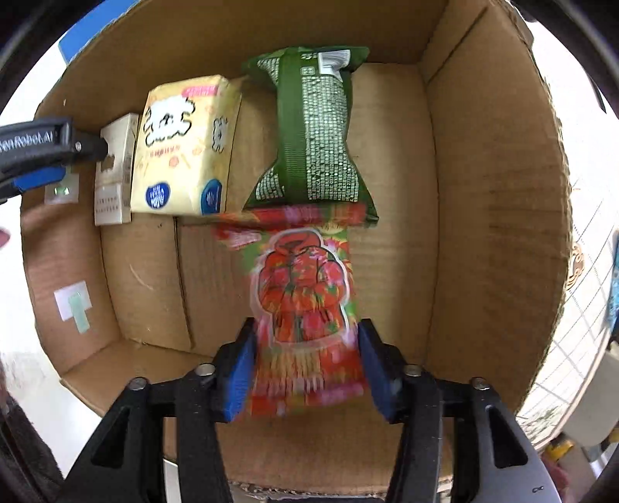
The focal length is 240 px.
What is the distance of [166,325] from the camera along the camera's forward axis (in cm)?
18.8

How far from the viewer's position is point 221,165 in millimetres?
135

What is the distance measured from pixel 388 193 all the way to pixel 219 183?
10.8 centimetres

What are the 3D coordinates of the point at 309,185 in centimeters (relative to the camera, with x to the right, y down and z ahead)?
(0.0, -3.8, 11.2)

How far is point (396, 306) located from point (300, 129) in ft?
0.421

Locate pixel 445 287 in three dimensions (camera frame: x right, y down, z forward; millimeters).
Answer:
(88, 16, 135)

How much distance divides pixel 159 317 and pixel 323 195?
18.6 cm

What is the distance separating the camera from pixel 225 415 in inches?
2.39

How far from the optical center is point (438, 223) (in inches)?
5.53

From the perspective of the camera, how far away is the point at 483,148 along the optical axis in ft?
0.264

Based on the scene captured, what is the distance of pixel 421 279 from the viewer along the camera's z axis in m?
0.151

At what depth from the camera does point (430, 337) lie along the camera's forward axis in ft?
0.504

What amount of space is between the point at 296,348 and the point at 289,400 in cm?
2.8

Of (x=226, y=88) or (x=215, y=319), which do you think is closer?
(x=226, y=88)

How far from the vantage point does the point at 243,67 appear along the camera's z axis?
0.109m

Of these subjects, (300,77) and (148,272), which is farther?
(148,272)

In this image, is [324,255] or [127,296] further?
[127,296]

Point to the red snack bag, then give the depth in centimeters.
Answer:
(303, 306), 10.7 centimeters
